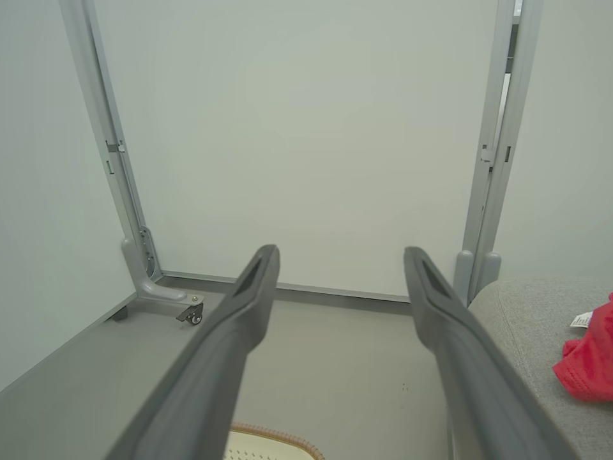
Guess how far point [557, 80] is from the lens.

Approx. 592 millimetres.

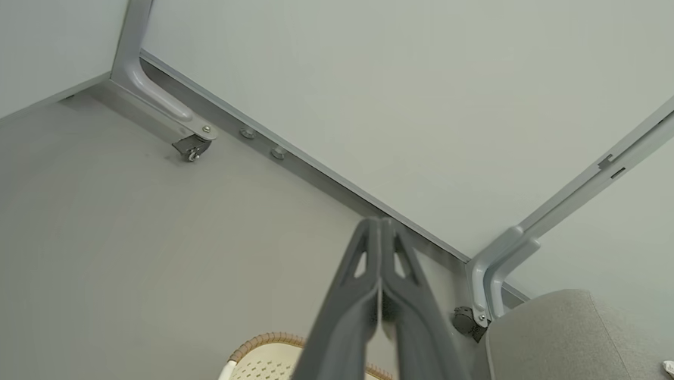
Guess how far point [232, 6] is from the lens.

Approx. 749 millimetres.

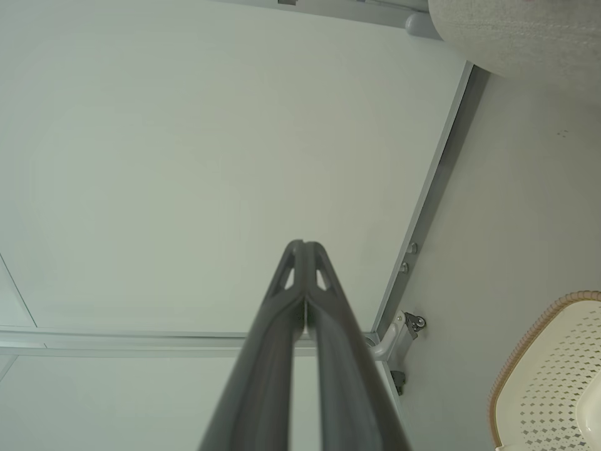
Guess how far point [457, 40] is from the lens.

Approx. 338 millimetres.

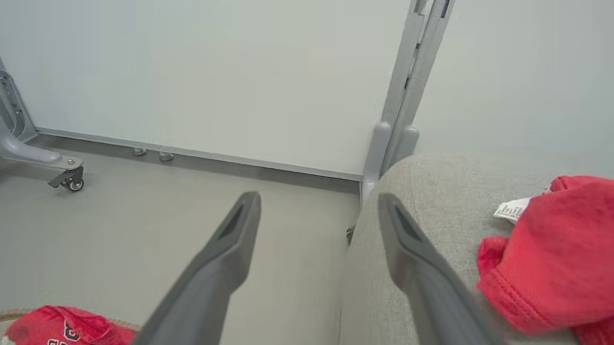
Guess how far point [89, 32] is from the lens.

Approx. 648 millimetres.

